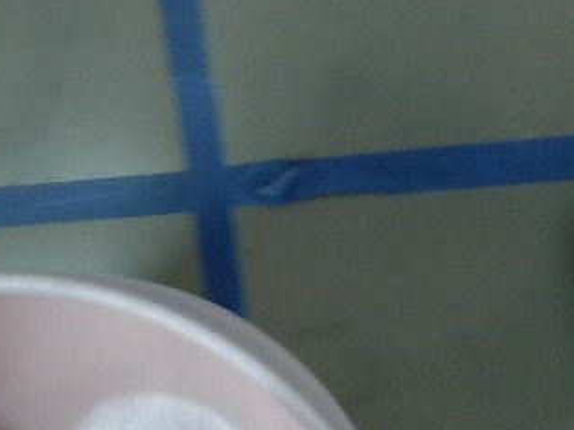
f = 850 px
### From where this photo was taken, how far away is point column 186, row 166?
Roughly 203 millimeters.

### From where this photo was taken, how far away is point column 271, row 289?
Roughly 202 millimeters.

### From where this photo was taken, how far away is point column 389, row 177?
Roughly 193 millimeters.

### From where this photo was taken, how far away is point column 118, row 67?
Roughly 205 millimeters.

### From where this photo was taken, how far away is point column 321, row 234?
Roughly 198 millimeters.

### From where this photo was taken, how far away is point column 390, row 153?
Roughly 192 millimeters.

